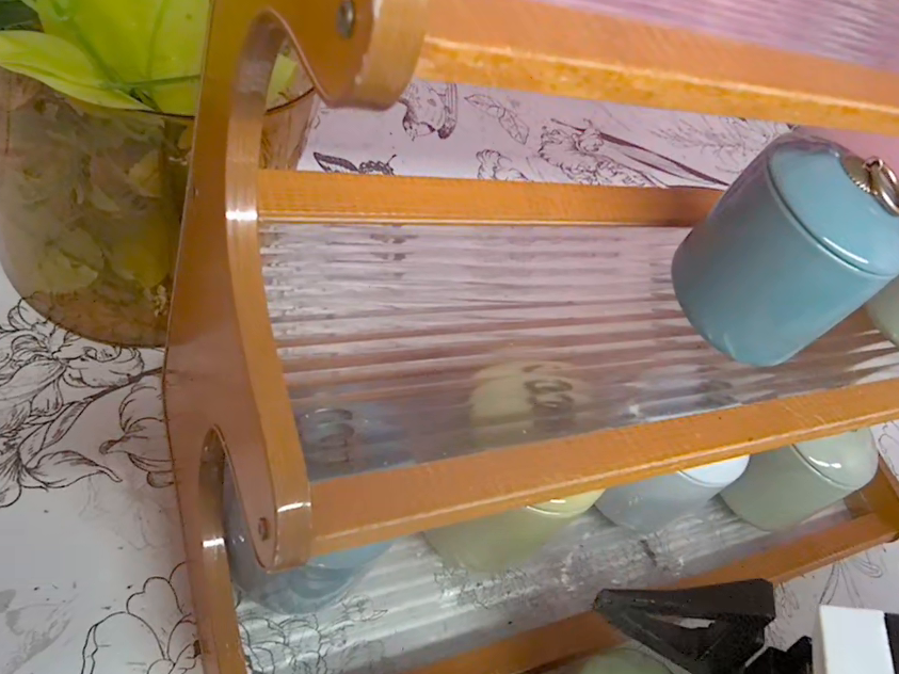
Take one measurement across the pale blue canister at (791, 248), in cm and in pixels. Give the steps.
Actual span ≈ 7.1 cm
Edge pixels: (730, 187), (853, 310)
Apparent span = sqrt((853 - 730)^2 + (310 - 187)^2) = 174 px
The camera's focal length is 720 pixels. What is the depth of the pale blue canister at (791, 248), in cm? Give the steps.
Distance from the camera = focal length * actual span / apparent span = 720 * 7.1 / 174 = 29.4 cm
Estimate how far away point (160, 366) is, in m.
0.391
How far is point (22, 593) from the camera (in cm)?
31.3
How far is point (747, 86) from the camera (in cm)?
17.4
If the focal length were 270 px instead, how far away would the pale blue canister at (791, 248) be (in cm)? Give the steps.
Distance from the camera = focal length * actual span / apparent span = 270 * 7.1 / 174 = 11.0 cm
